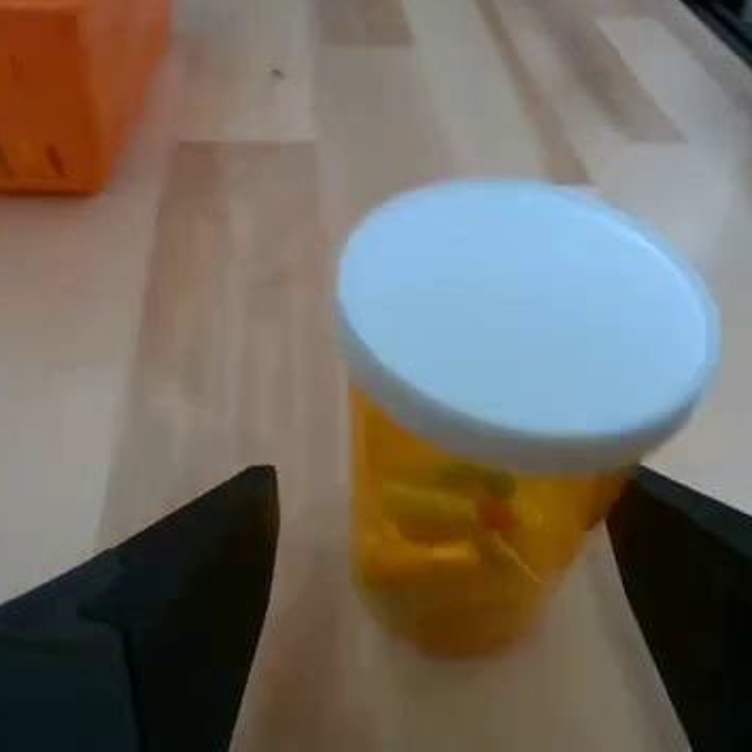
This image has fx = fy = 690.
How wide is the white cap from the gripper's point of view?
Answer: Roughly 4.0 cm.
